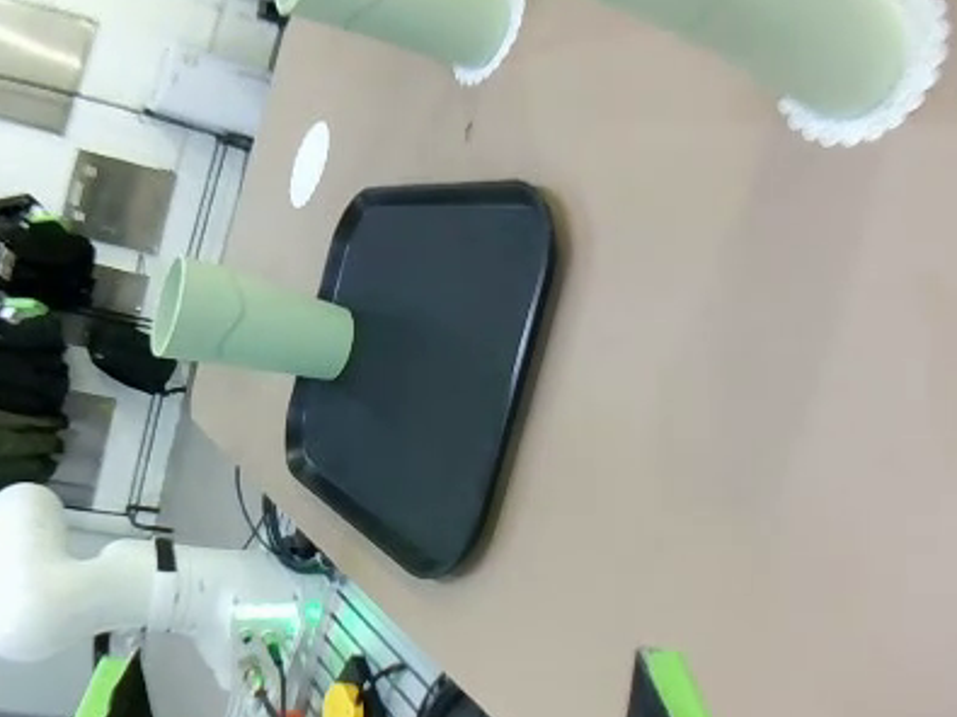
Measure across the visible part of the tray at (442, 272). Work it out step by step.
Actual span: about 26.5 cm
Opposite edges: (371, 541), (464, 184)
Span in the image = sqrt((464 - 371)^2 + (541 - 184)^2) = 369 px
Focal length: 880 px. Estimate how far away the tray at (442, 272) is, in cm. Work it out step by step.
Depth = focal length * actual span / span in the image = 880 * 26.5 / 369 = 63.2 cm
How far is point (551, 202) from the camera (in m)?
0.527
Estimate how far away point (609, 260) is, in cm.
47.1
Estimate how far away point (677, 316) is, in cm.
41.7
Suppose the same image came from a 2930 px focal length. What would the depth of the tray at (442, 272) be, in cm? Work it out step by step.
Depth = focal length * actual span / span in the image = 2930 * 26.5 / 369 = 210.4 cm
